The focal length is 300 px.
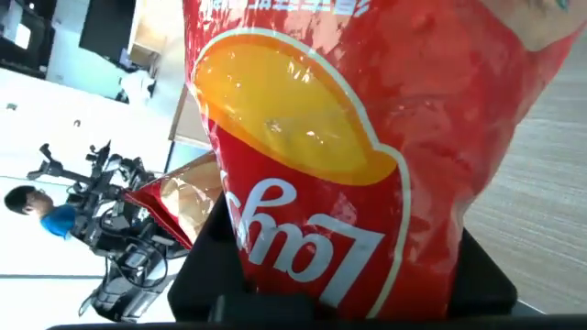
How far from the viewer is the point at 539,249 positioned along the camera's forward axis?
0.334 metres

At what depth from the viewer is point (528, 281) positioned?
33.5cm

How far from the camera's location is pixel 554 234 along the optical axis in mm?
327

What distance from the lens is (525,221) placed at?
0.349 metres

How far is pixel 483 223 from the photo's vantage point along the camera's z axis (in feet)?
1.263

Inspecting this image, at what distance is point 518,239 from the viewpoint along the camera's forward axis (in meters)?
0.350

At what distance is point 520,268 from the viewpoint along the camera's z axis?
343 millimetres

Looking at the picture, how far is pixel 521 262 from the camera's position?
34.4cm
